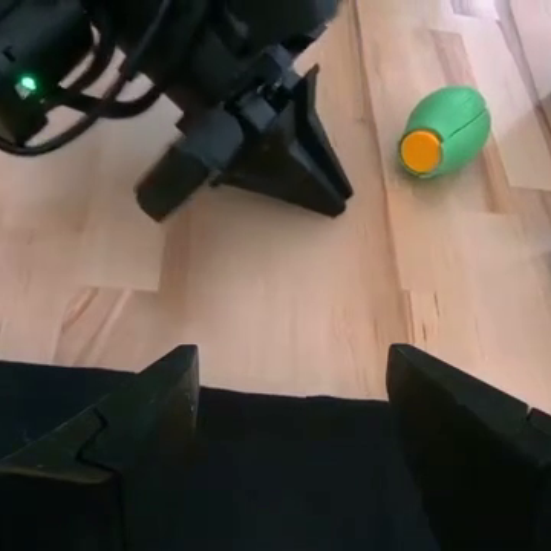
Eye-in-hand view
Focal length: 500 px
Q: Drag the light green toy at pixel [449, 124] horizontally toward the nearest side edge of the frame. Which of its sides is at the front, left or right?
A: right
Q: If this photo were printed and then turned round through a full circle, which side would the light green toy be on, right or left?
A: right
